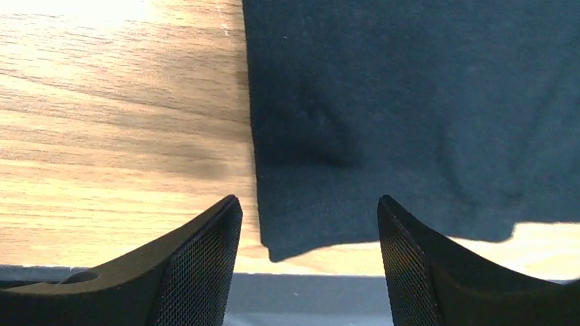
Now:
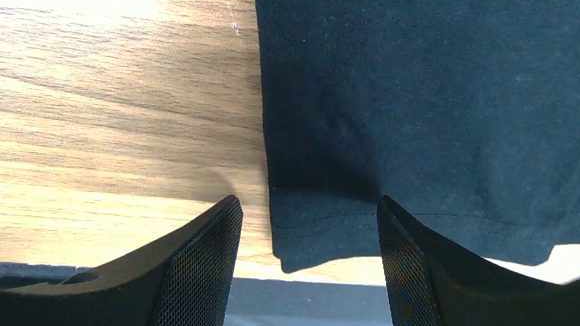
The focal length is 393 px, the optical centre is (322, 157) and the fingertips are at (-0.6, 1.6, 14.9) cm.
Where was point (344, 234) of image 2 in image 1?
[327, 221]
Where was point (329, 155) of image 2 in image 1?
[311, 145]
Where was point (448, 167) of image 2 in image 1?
[417, 152]
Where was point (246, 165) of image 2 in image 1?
[235, 157]
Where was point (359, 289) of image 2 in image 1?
[344, 280]
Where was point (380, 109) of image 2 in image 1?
[353, 99]
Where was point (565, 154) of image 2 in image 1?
[517, 137]
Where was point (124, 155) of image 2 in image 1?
[122, 150]
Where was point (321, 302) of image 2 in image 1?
[308, 296]
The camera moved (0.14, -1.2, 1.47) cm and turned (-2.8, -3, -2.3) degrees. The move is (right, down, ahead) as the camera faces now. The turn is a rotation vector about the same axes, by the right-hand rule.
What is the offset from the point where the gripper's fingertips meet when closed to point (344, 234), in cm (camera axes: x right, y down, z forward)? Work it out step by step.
In image 1: (327, 221)
Lens distortion: small
Without the rotation = (327, 221) rotated by (2.8, 3, 2.3) degrees = (345, 202)
Disparity in y = 202 - 234 = -32 px
Pixels from centre = 202 - 157 = 45 px
Depth = (focal length × move down - pixels from centre × move ahead) / disparity = (393 × (-1.2) - 45 × 1.47) / (-32) = (-471.6 - 66.15) / (-32) = -537.75 / (-32) = 16.8 cm
Right of the camera = (x - centre x) × depth / focal length = (344 - 322) × 16.8 / 393 = 0.9 cm
Down from the camera = (y - centre y) × depth / focal length = (234 - 157) × 16.8 / 393 = 3.3 cm
From the fingertips = (right, down, depth) - fingertips = (0.9, 3.3, 16.8) - (-0.6, 1.6, 14.9) = (1.5, 1.7, 1.9) cm
Would closing now pinch that exact spot? no
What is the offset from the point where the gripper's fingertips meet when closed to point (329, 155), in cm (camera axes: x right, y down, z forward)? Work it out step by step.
In image 1: (311, 145)
Lens distortion: small
Without the rotation = (311, 145) rotated by (2.8, 3, 2.3) degrees = (332, 126)
Disparity in y = 126 - 155 = -29 px
Pixels from centre = 126 - 157 = -31 px
Depth = (focal length × move down - pixels from centre × move ahead) / disparity = (393 × (-1.2) - (-31) × 1.47) / (-29) = (-471.6 - (-45.57)) / (-29) = -426.03 / (-29) = 14.7 cm
Right of the camera = (x - centre x) × depth / focal length = (329 - 322) × 14.7 / 393 = 0.3 cm
Down from the camera = (y - centre y) × depth / focal length = (155 - 157) × 14.7 / 393 = -0.1 cm
From the fingertips = (right, down, depth) - fingertips = (0.3, -0.1, 14.7) - (-0.6, 1.6, 14.9) = (0.9, -1.7, -0.2) cm
Would closing now pinch that exact spot? maybe
